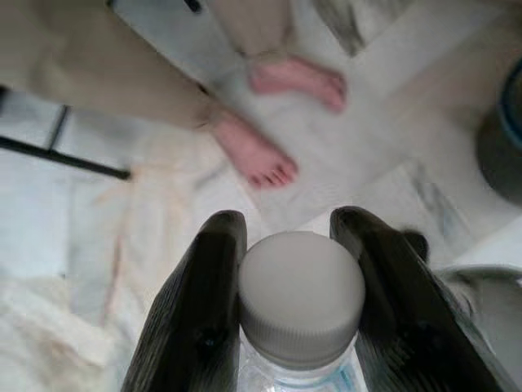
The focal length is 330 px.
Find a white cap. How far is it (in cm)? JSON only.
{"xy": [302, 282], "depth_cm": 7.1}
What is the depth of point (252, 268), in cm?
7.5
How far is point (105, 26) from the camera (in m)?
0.377
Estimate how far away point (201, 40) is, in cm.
79.5
